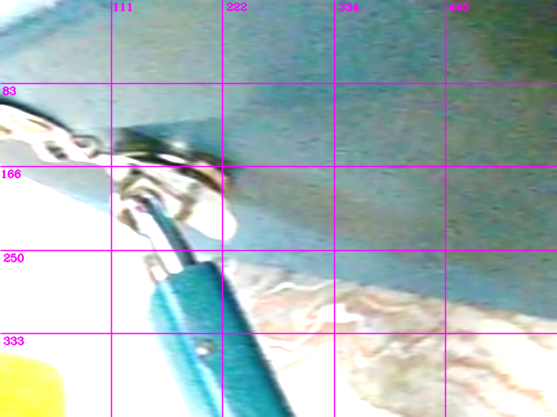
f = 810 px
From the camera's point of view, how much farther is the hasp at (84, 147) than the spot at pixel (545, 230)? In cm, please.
3.1 cm

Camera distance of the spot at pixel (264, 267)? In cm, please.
16.2 cm

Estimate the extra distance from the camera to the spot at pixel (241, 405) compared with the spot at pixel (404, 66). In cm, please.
3.4 cm

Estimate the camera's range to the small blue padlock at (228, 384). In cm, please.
8.5 cm

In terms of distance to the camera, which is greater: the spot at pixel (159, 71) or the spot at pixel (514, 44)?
the spot at pixel (159, 71)

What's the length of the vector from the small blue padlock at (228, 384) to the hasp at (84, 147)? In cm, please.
3.5 cm

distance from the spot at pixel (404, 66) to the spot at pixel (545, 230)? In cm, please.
2.8 cm

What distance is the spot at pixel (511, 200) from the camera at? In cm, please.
6.5 cm

